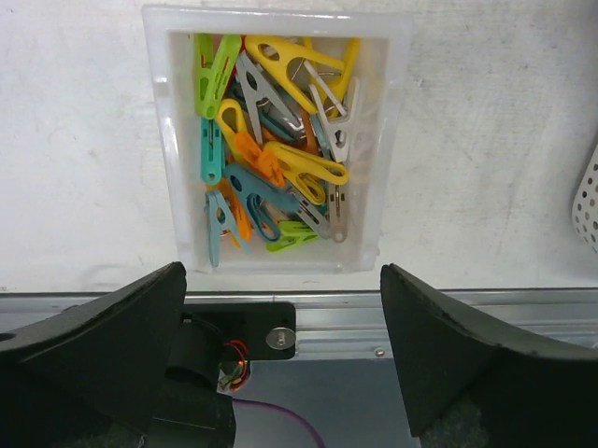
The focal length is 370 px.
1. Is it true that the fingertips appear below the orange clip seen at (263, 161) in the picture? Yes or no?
Yes
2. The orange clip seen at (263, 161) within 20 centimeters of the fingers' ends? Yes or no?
Yes
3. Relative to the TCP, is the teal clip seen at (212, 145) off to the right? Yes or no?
No
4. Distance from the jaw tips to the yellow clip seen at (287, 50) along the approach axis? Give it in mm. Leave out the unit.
127
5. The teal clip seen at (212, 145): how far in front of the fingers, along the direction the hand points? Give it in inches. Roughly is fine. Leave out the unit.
4
